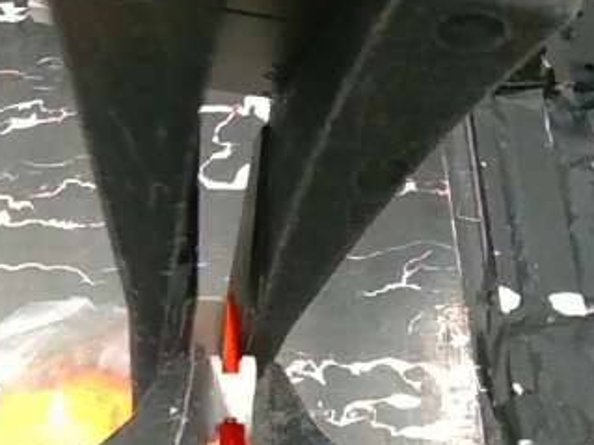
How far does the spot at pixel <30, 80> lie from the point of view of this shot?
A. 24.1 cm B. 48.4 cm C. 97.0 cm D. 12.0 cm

B

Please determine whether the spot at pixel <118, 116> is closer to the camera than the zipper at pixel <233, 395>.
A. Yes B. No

A

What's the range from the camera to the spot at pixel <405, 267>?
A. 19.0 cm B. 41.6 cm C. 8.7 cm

B

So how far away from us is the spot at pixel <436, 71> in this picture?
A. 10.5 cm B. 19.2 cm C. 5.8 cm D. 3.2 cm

A

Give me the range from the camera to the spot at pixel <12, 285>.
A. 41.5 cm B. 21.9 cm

A

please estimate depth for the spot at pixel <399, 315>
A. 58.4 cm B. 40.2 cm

B

